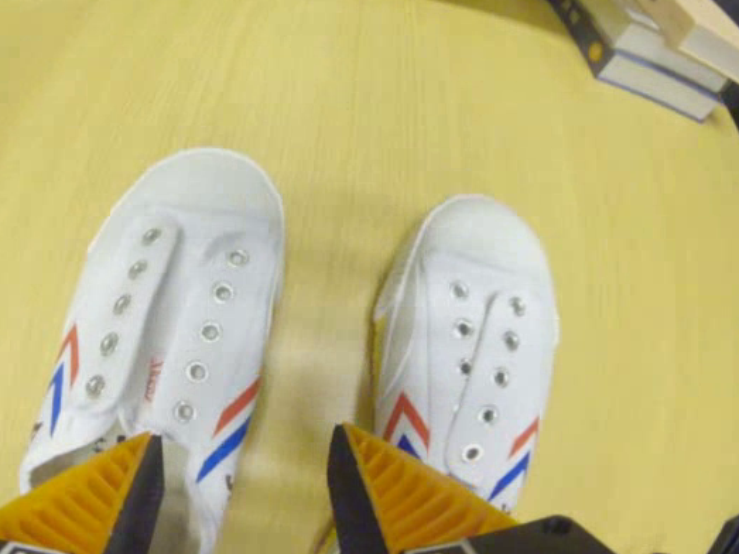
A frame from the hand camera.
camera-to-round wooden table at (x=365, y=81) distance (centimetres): 28.2
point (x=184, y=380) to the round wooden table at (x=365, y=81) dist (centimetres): 24.2
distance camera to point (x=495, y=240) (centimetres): 21.4
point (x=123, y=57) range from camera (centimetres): 25.0
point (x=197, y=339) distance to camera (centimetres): 16.8
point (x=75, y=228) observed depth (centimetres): 20.1
